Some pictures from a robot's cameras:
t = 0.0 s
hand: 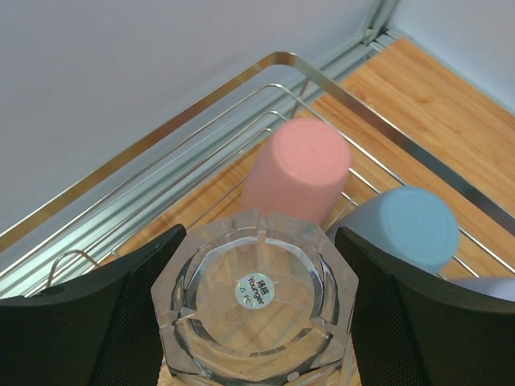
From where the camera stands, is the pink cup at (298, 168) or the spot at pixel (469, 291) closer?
spot at pixel (469, 291)
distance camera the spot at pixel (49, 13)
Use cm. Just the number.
18.2
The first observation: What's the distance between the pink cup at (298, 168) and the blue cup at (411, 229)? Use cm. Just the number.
7.5
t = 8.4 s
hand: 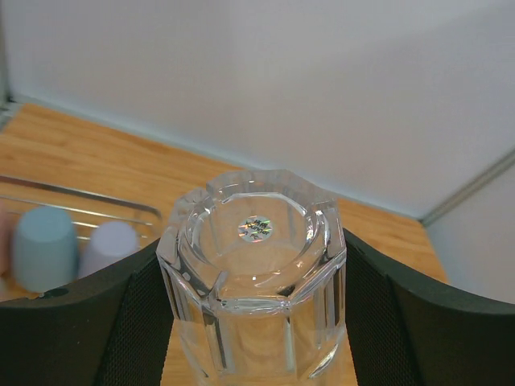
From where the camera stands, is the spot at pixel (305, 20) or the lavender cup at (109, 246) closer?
lavender cup at (109, 246)
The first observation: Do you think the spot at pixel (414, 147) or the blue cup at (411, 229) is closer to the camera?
blue cup at (411, 229)
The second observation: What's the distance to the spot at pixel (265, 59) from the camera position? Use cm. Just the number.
62.3
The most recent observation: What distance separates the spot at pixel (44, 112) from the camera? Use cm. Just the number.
62.4
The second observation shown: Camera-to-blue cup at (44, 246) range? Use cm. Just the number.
35.0
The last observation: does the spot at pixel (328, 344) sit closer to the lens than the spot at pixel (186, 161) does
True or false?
true
